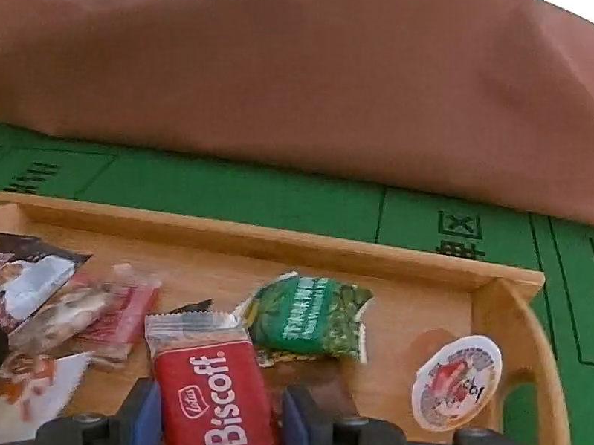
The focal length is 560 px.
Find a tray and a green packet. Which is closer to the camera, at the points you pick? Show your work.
Tray: at (218, 261), depth ~ 34.4 cm
Green packet: at (297, 314), depth ~ 27.5 cm
Comparison: 27.5 < 34.4
Closer: green packet
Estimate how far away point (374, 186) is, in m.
0.42
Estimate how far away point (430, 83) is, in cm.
43.6
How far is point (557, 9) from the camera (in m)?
0.46
